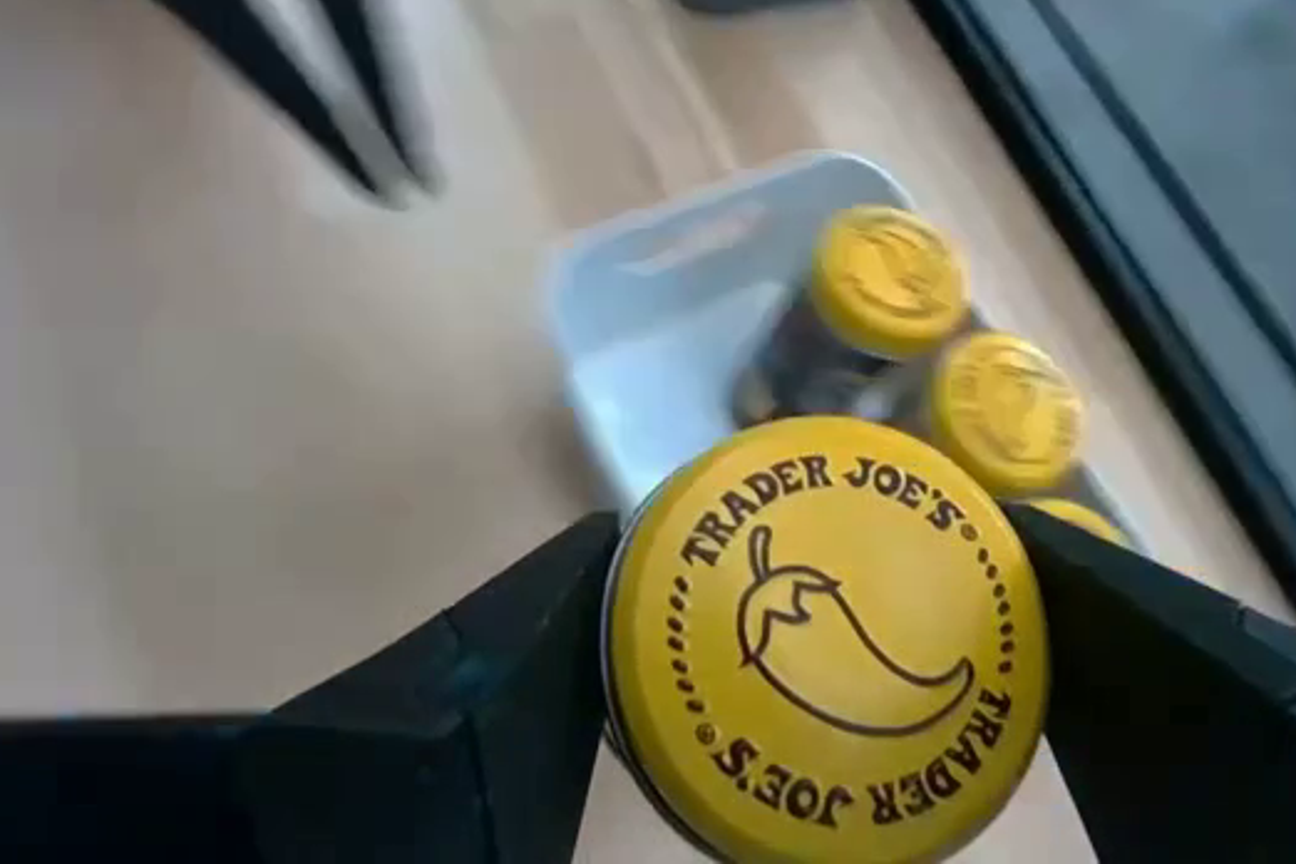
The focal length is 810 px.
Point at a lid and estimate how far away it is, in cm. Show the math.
Position in the image: (828, 636)
Opposite edges: (607, 639), (1044, 639)
Apparent size = 1044 - 607 = 437 px
Real size ≈ 4.6 cm
Depth = focal length * real size / apparent size = 810 * 4.6 / 437 = 8.5 cm
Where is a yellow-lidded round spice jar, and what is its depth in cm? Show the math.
Position in the image: (999, 418)
Opposite edges: (942, 359), (1070, 466)
Apparent size = sqrt((1070 - 942)^2 + (466 - 359)^2) = 167 px
Real size ≈ 4.8 cm
Depth = focal length * real size / apparent size = 810 * 4.8 / 167 = 23.3 cm
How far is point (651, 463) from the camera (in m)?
0.313
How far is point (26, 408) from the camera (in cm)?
27.1
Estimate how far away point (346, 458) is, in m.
0.290
